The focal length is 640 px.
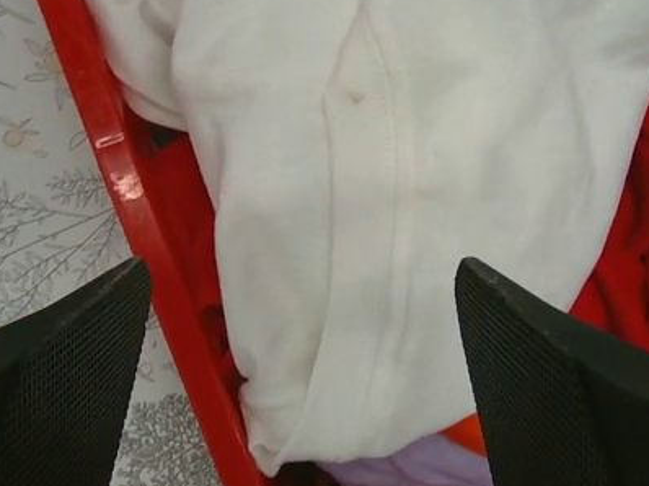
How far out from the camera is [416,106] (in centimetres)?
21.7

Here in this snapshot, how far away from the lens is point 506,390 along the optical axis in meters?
0.111

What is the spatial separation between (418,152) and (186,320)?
0.337 feet

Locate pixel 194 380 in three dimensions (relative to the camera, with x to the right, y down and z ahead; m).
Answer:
(-0.047, 0.050, 0.237)

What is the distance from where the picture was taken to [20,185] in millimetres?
295

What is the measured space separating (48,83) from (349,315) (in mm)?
185

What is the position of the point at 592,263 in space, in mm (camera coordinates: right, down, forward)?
(100, 7, 241)

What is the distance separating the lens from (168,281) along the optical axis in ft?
0.765

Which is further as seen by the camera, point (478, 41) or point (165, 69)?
point (165, 69)

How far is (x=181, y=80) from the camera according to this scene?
227 mm

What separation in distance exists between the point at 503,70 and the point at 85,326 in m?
0.167

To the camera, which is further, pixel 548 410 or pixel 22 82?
pixel 22 82

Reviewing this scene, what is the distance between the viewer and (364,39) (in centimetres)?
21.5

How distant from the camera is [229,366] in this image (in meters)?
0.240

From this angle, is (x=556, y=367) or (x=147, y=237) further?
(x=147, y=237)

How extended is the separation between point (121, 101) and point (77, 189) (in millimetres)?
80

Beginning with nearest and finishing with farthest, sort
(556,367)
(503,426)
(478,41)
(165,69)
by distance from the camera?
1. (556,367)
2. (503,426)
3. (478,41)
4. (165,69)

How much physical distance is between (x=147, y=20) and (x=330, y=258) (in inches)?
4.44

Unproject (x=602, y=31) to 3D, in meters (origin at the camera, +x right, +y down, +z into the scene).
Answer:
(0.102, -0.077, 0.230)

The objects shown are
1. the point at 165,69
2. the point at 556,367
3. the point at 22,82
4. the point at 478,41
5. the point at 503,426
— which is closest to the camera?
the point at 556,367

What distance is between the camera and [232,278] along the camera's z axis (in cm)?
22.9

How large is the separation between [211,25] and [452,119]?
9.1 cm

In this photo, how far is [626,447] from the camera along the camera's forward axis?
7.0 centimetres
